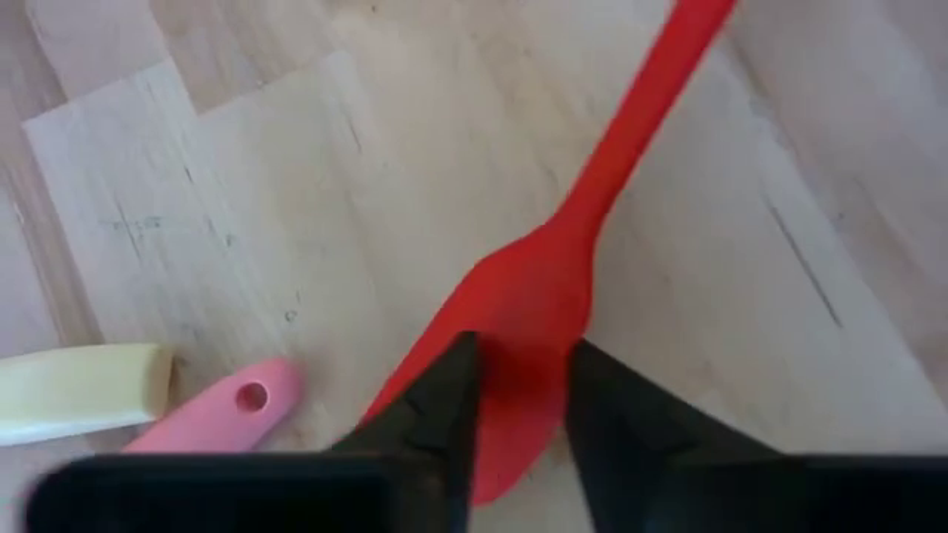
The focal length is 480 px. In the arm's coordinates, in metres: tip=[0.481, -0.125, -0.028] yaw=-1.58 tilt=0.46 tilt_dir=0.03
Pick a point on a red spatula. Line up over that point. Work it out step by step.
Red spatula: at (541, 302)
Where the gripper would land: (521, 353)
Offset right in the image ~ 0.005 m
Offset up in the image ~ 0.012 m
Image right, in the arm's axes = (cos(yaw), sin(yaw)) = (cos(-1.58), sin(-1.58)) = (-0.009, -1.000)
Image up, in the arm's axes = (-sin(yaw), cos(yaw)) = (1.000, -0.009)
Move = offset right * image right + offset up * image up = 0.005 * (-0.009, -1.000) + 0.012 * (1.000, -0.009) = (0.012, -0.005) m
Goal = tip + move = (0.481, -0.125) + (0.012, -0.005) = (0.493, -0.130) m
Length of the move = sqrt(0.012**2 + (-0.005)**2) = 0.013 m
Lined up before moving (within 0.02 m)? 0.013 < 0.02, so yes
